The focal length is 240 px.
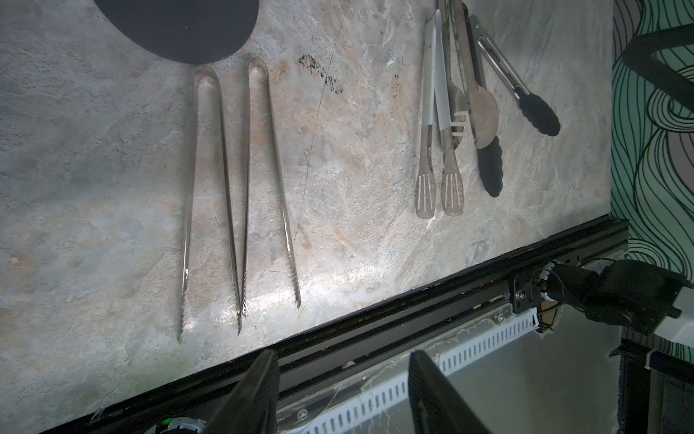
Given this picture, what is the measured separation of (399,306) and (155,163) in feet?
1.075

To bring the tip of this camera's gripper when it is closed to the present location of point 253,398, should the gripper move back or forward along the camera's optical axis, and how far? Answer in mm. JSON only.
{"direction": "back", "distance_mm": 26}

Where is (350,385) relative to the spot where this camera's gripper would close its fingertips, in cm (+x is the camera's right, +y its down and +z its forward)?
(1.0, 15.1, 22.4)

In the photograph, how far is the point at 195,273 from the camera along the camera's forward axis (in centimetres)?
24.7

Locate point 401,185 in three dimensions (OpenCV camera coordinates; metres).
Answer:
(0.080, -0.045, 0.331)

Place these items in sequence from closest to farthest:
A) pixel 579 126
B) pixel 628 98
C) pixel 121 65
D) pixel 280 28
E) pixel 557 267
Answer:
pixel 121 65, pixel 280 28, pixel 557 267, pixel 579 126, pixel 628 98

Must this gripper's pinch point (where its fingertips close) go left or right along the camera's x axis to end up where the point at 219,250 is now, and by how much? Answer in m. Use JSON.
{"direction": "left", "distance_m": 0.129}

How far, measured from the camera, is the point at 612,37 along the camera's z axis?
48.9 cm

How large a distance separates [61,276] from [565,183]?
733 mm

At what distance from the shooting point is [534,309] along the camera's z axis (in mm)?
453

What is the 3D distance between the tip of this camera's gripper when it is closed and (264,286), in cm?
20.0

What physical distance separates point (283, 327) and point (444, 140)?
0.320m

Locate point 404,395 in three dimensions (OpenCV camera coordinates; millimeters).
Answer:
(91, 237, 354)

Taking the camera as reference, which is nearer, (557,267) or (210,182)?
(210,182)

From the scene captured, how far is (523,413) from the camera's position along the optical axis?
1.547ft

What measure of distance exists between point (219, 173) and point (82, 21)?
0.496 feet

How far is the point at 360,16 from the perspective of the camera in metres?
0.291

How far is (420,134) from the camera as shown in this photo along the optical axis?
13.24 inches

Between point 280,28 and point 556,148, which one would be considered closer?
point 280,28

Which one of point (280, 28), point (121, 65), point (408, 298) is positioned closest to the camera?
point (121, 65)

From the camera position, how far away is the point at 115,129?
0.216 metres

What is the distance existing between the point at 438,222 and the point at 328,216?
0.172 m

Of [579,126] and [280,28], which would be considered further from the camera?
[579,126]

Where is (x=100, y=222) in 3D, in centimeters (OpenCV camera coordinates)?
(-21.6, 0.1, 21.7)

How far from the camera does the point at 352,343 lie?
0.321 meters

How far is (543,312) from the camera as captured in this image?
461 millimetres

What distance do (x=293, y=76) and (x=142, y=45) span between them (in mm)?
134
